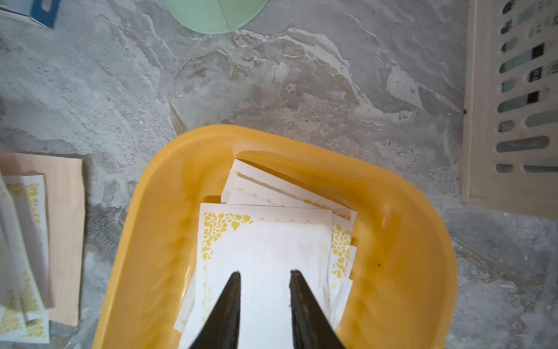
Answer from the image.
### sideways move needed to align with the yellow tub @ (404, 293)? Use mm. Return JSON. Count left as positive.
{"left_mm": -81}

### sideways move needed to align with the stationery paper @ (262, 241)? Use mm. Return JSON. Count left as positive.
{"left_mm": 5}

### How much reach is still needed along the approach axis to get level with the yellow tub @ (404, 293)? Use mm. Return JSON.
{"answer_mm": 12}

